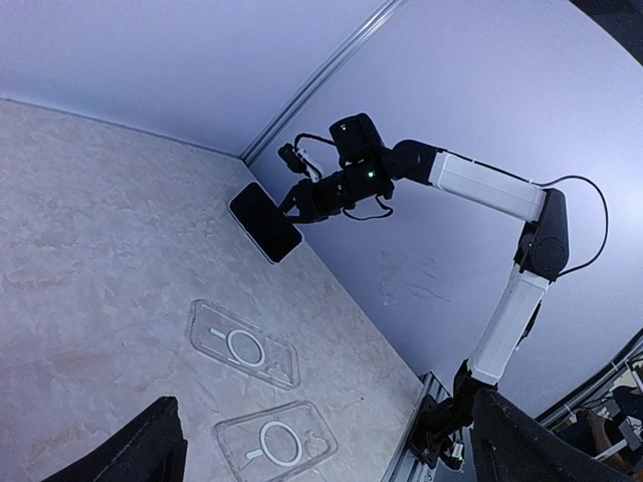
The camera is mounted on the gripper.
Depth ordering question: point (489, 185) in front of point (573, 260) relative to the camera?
Yes.
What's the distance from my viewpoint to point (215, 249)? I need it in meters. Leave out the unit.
0.522
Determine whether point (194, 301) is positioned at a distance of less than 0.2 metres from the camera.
No.
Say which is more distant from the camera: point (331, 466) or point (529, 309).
point (529, 309)
